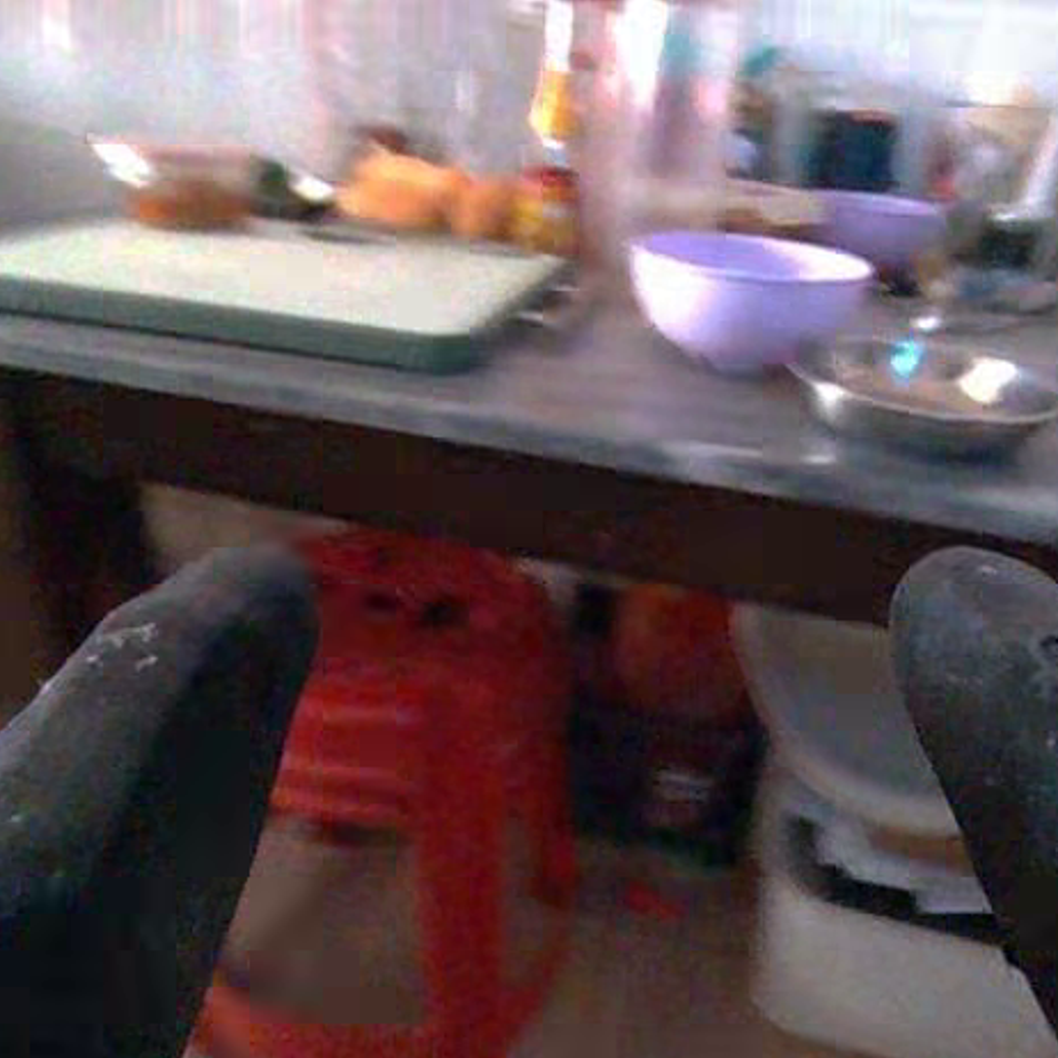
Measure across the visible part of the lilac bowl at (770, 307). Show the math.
True span ≈ 12.3 cm
Endpoints: (635, 294), (851, 315)
Span in the image = √((851 - 635)² + (315 - 294)²) = 217 px
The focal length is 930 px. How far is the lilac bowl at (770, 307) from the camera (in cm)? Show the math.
Distance = focal length × true span / span in the image = 930 × 12.3 / 217 = 52.7 cm
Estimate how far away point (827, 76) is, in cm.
93.7
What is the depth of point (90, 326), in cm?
52.8
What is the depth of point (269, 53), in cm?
103.4
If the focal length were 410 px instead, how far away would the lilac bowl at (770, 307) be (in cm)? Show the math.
Distance = focal length × true span / span in the image = 410 × 12.3 / 217 = 23.2 cm
